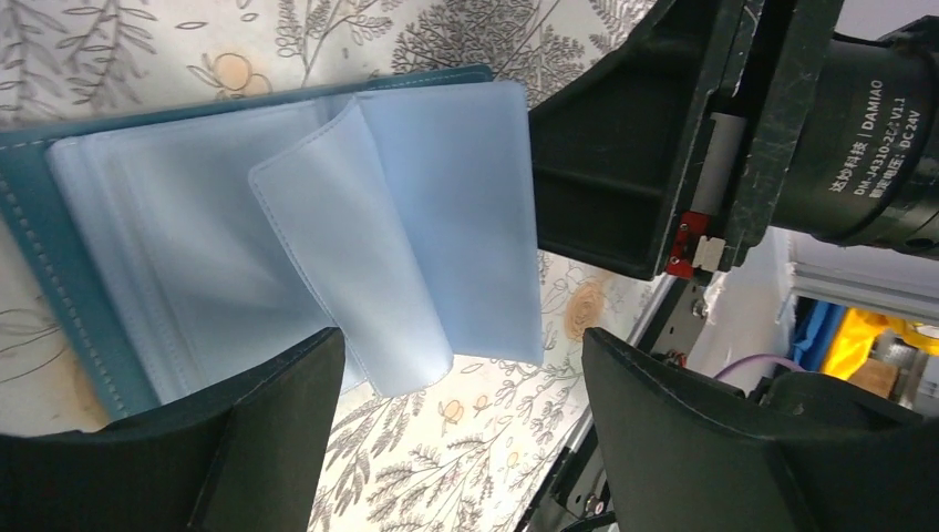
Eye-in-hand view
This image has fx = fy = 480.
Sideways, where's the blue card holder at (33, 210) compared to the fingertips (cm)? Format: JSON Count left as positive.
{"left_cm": 10.3}
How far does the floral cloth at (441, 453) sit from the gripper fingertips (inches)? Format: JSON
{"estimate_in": 4.3}
